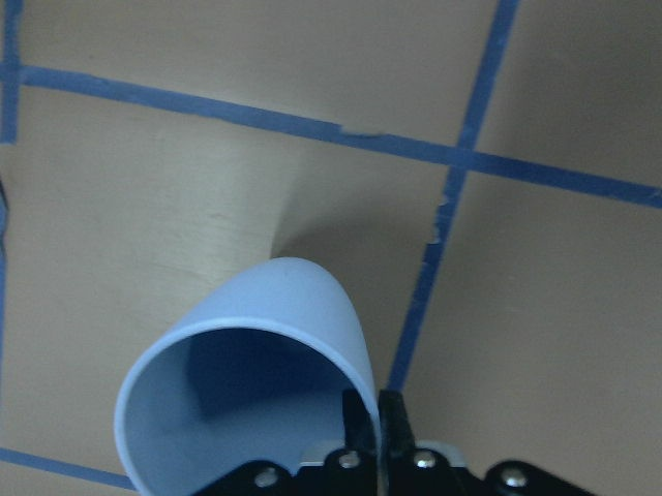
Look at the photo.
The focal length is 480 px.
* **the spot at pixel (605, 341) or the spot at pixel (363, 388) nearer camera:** the spot at pixel (363, 388)
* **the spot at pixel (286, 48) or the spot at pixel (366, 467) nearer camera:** the spot at pixel (366, 467)
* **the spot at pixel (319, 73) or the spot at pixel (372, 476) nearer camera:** the spot at pixel (372, 476)
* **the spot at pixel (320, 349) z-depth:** 0.13 m
